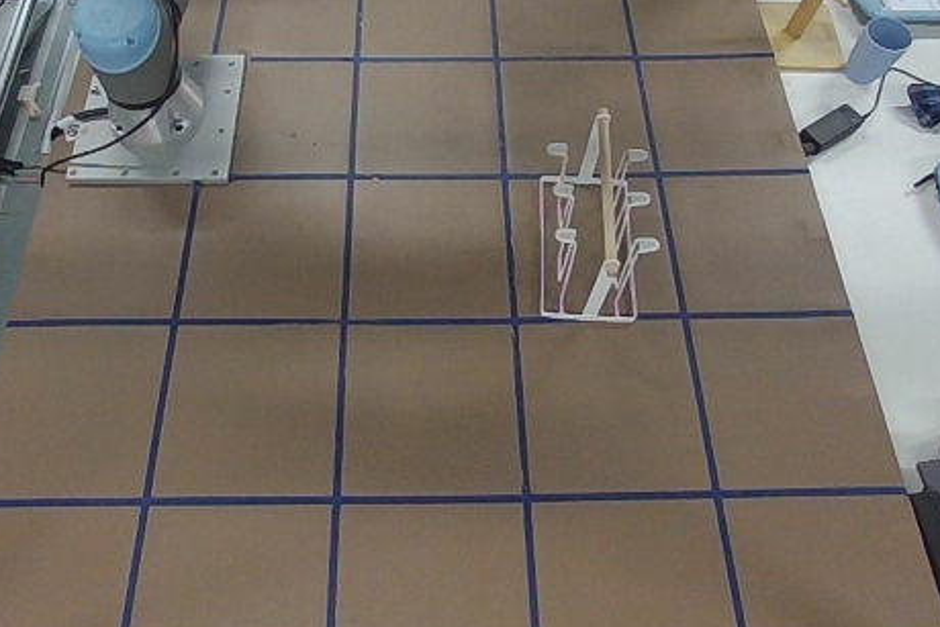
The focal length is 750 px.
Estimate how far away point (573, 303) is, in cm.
107.0
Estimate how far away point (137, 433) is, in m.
0.986
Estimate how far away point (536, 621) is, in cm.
87.7
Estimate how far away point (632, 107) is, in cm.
124.6
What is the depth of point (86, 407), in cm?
100.4
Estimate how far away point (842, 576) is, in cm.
89.6
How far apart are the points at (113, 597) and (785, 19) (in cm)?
142.9
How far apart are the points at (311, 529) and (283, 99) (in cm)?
67.6
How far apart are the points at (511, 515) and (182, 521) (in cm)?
40.8
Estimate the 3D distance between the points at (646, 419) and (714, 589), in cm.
20.7
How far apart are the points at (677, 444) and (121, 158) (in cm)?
91.4
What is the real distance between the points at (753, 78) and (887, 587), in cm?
76.9
